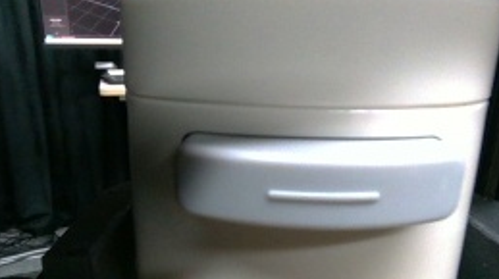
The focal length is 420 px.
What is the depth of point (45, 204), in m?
1.766
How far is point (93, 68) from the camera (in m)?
1.670
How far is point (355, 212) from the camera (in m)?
0.052
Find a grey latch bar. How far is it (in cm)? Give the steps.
Pixel: (318, 179)
Edge pixels: (318, 230), (320, 139)
Apparent span = sqrt((320 - 318)^2 + (230 - 139)^2) = 91 px
True span ≈ 1.1 cm
Distance from the camera = focal length * true span / apparent span = 420 * 1.1 / 91 = 5.1 cm
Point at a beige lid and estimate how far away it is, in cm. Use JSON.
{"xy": [313, 45], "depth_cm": 5.1}
